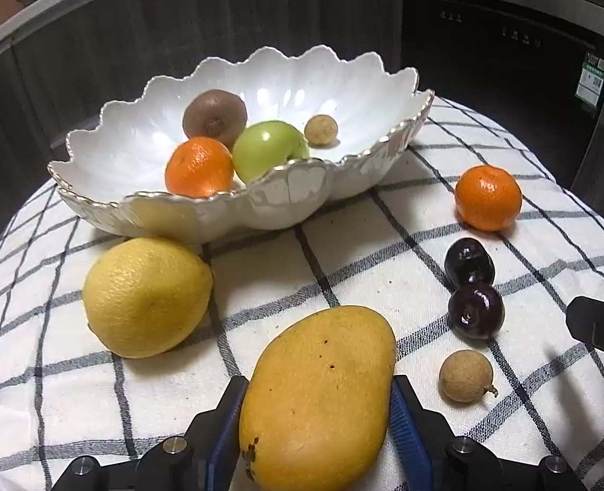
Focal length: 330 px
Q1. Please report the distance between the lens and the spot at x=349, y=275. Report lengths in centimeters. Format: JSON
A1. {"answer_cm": 17.5}

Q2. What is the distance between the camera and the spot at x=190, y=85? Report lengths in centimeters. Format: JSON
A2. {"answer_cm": 31.5}

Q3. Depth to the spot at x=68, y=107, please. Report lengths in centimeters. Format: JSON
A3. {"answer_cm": 63.9}

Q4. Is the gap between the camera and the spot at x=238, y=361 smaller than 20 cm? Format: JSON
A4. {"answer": true}

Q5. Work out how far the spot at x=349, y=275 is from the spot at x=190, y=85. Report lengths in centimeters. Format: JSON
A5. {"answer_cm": 28.2}

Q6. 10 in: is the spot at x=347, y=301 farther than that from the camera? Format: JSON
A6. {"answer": false}

